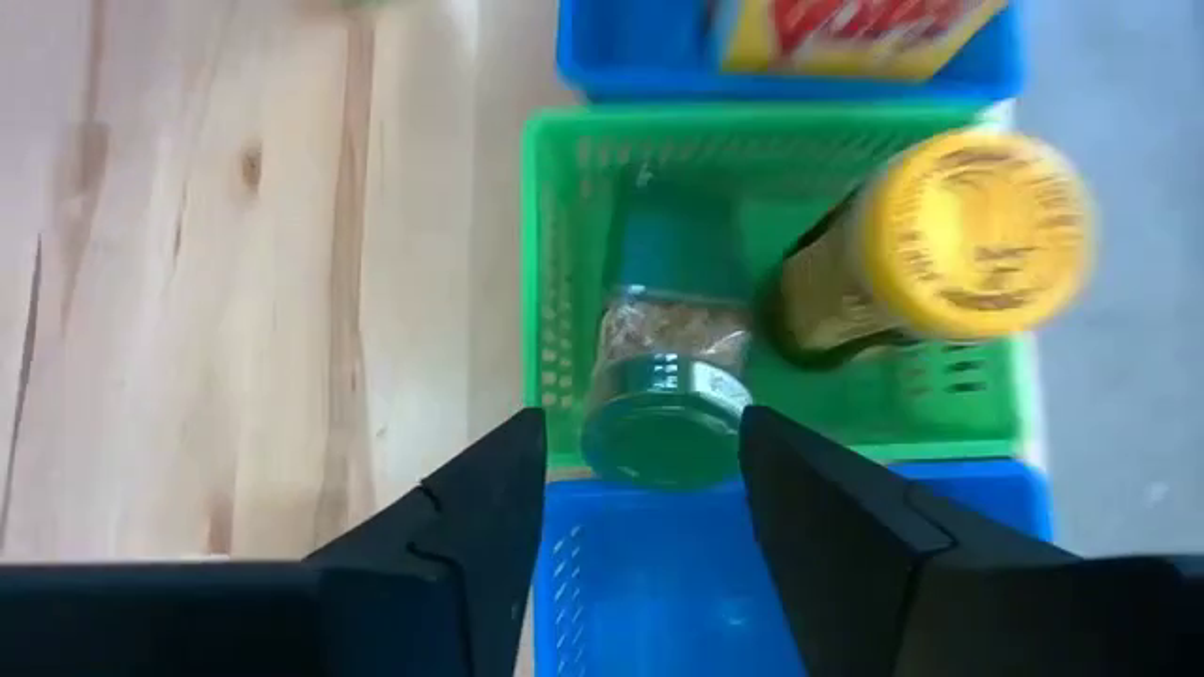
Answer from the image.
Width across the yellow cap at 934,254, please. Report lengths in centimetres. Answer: About 5.0 centimeters.
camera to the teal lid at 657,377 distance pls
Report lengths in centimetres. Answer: About 14.9 centimeters.
